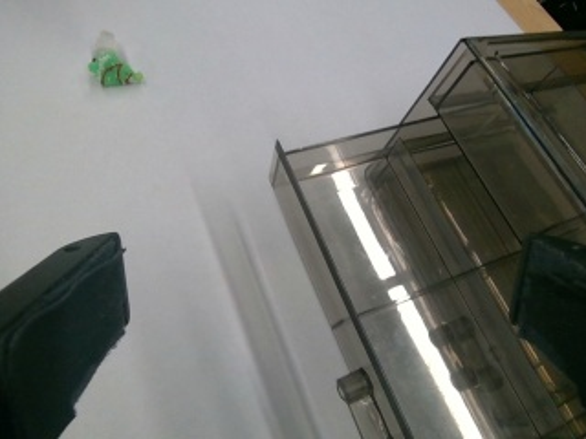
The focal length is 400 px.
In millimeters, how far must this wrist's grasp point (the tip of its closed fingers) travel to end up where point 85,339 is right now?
62

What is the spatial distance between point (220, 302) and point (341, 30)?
0.236m

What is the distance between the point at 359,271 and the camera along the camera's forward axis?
22.1 cm

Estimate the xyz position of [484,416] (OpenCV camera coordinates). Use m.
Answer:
(0.096, 0.099, 0.201)

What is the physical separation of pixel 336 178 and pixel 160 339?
0.135 meters

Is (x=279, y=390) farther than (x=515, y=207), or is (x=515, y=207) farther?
(x=279, y=390)

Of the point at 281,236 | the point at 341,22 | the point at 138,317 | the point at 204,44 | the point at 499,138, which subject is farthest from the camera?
the point at 341,22

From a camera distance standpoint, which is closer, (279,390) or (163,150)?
(279,390)

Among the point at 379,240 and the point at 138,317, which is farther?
the point at 379,240

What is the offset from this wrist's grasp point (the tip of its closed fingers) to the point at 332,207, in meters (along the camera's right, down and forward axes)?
(0.017, -0.013, 0.123)

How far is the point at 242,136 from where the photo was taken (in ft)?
0.796

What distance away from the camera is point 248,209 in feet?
0.726

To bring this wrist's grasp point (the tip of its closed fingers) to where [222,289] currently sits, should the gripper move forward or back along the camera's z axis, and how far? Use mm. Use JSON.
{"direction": "forward", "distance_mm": 85}

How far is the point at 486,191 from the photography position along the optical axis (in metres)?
0.173

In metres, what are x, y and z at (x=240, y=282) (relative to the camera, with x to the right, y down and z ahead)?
(-0.026, 0.032, 0.201)

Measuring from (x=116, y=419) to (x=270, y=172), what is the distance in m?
0.145

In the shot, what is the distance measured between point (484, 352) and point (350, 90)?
0.188m

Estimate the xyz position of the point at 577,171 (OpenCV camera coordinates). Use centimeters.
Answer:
(10.0, -1.7, 14.1)

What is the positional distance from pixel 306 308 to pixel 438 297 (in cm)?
7.2

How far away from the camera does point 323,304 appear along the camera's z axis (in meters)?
0.195

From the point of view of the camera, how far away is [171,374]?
6.87 inches

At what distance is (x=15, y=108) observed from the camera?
8.40 inches

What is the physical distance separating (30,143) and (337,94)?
19.1 centimetres

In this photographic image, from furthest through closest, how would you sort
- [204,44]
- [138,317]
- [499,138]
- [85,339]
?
[204,44] → [138,317] → [499,138] → [85,339]

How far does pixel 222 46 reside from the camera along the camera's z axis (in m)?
0.274

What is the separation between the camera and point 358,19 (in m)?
0.325

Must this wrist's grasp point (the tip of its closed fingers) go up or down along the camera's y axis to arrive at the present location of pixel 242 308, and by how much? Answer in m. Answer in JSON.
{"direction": "down", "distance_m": 0.037}
